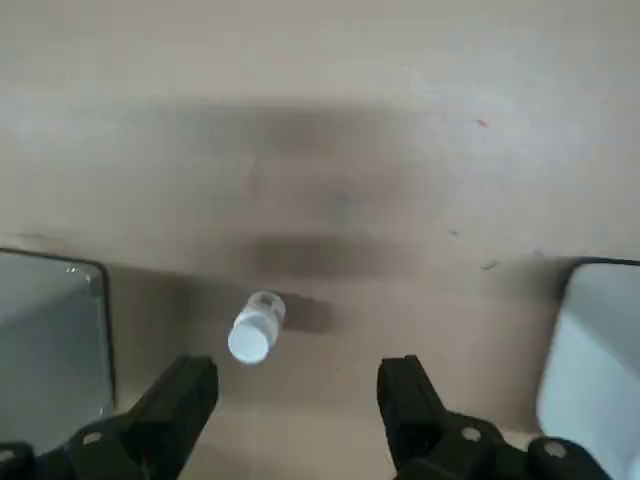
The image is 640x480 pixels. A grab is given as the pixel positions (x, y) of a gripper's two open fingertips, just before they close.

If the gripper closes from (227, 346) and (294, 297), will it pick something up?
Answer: Yes

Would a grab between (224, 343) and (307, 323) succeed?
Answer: Yes

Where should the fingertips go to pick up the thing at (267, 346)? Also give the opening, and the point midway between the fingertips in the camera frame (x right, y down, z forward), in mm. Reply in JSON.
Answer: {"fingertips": [[230, 304], [291, 341]], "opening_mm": 53, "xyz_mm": [-47, 59, 291]}

